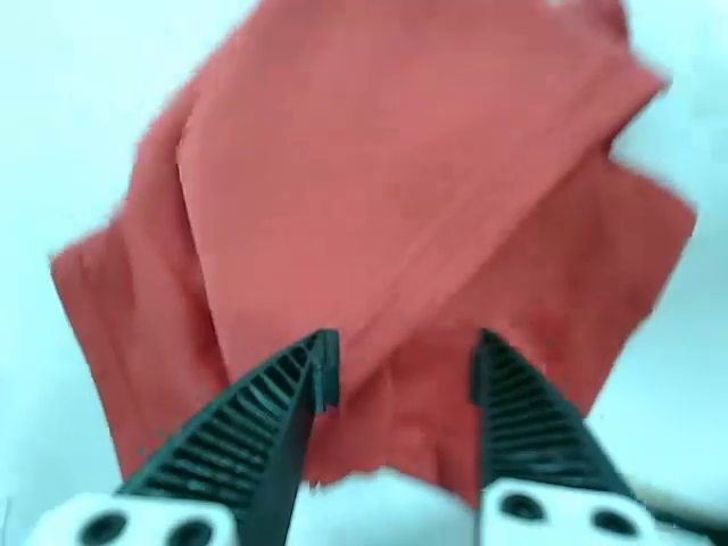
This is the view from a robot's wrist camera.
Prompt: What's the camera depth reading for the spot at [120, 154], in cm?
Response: 20.6cm

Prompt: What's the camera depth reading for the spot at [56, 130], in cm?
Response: 20.8cm

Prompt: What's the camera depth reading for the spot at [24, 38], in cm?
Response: 20.2cm

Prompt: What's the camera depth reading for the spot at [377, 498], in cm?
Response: 22.3cm

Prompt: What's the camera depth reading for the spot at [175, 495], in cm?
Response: 7.9cm

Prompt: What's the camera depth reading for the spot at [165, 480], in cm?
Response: 8.0cm

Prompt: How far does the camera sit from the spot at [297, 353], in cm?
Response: 12.0cm

